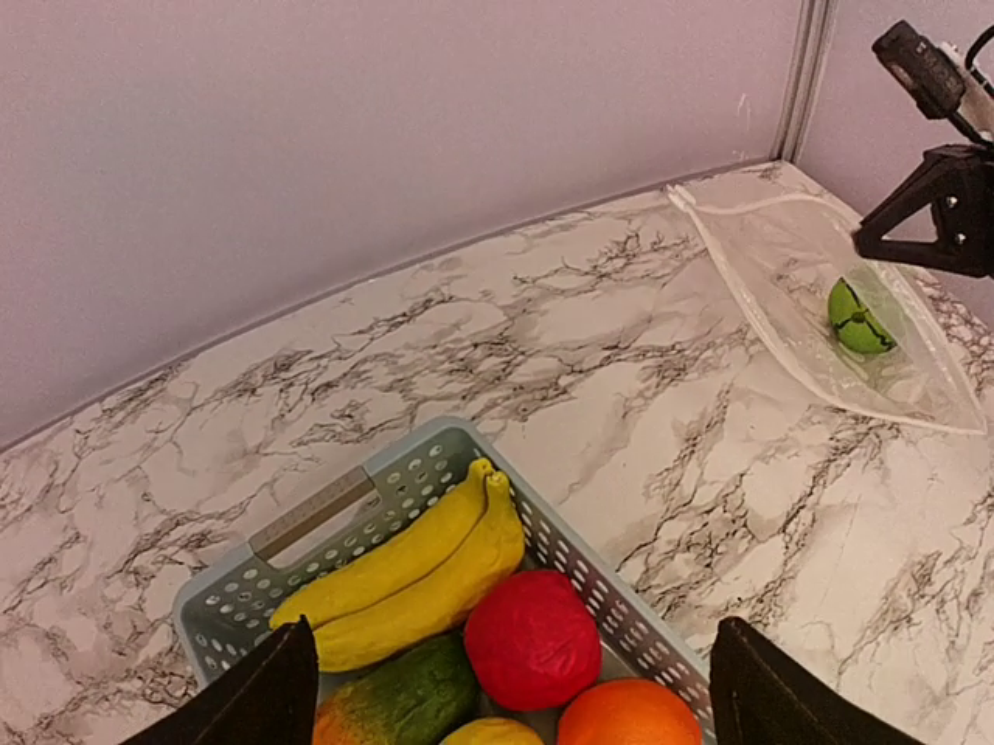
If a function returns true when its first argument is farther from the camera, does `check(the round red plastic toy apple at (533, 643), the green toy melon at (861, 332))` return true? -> no
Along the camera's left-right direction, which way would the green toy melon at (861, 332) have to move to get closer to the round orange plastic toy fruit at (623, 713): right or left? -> left
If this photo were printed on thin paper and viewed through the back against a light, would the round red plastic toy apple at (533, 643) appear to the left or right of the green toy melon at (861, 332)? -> right
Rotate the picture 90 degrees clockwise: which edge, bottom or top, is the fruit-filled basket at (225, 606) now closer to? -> top
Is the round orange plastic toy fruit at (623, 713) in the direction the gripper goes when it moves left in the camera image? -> no
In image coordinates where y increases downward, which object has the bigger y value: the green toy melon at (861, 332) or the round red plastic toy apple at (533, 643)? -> the round red plastic toy apple
